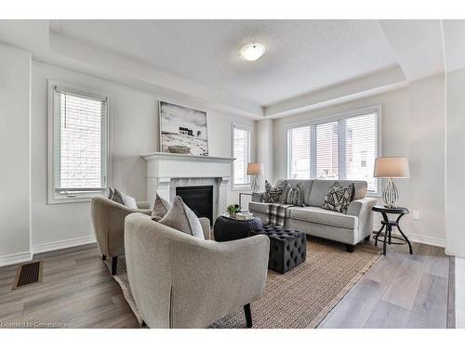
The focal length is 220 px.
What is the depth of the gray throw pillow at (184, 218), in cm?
135.4
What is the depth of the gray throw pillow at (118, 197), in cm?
252.5
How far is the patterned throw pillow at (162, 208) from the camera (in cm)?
155.6
